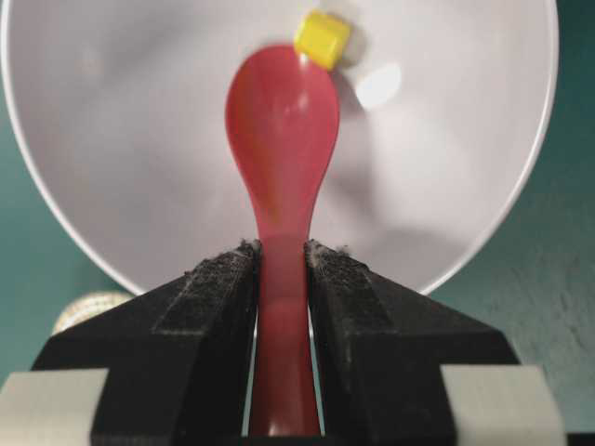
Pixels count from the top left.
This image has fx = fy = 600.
Of the spot at pixel [558, 389] and the spot at pixel [564, 41], nearest the camera position is the spot at pixel [564, 41].
The white bowl located at [484, 186] sits 6.6 inches from the camera.
The 3D distance between the spot at pixel [558, 389] and the spot at pixel [428, 142] comes to 4.7 inches.
From the viewpoint of this photo, the spot at pixel [110, 210] is 7.7 inches away.
The distance between the camera and the spot at pixel [405, 268] comes out to 7.1 inches.
The straight-line distance between the white bowl located at [484, 186] and the spot at pixel [405, 268] is 1.3 inches.
Relative to the camera, the spot at pixel [428, 142] sits at a depth of 7.7 inches.
